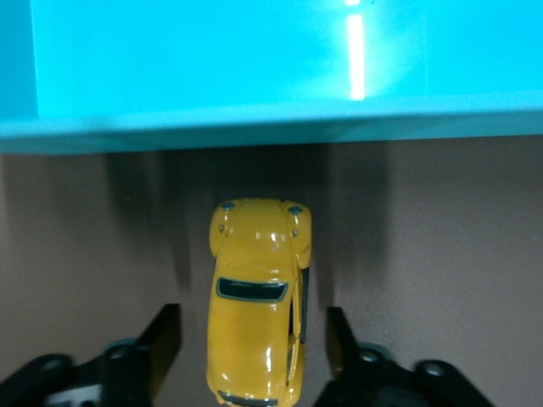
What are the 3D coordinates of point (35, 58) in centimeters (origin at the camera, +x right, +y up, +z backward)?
(-13.0, 8.1, -17.8)

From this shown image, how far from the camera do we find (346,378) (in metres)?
0.09

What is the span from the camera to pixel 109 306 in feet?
0.60

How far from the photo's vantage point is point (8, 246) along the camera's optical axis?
19.0cm

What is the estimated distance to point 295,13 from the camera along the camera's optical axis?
6.23 inches

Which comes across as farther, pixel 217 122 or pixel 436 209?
pixel 436 209

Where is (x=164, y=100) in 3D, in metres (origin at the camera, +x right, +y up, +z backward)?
(-0.057, 0.056, -0.170)

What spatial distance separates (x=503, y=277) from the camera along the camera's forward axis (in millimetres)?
154

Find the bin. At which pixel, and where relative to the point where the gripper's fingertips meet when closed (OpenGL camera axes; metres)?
(254, 76), offset (0.001, 0.127, 0.001)

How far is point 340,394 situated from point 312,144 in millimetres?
111

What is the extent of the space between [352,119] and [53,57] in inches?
7.10

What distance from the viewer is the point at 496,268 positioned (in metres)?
0.15

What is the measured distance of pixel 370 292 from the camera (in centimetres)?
16.3

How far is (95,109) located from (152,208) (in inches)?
2.41

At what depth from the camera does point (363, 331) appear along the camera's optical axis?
0.17m

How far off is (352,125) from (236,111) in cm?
3.2

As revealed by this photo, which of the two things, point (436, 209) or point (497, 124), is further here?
point (436, 209)

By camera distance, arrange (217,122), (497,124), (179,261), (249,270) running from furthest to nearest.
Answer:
1. (179,261)
2. (249,270)
3. (497,124)
4. (217,122)

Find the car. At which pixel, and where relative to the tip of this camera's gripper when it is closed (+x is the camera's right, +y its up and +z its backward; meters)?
(257, 298), offset (0.003, 0.024, 0.027)
